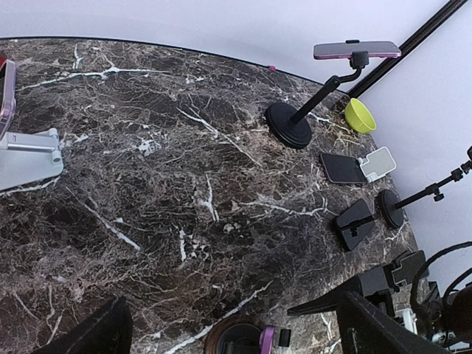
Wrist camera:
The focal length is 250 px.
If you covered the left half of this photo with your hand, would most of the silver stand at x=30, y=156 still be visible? no
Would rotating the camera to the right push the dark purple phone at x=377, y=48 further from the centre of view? no
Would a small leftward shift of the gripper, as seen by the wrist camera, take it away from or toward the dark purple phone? away from
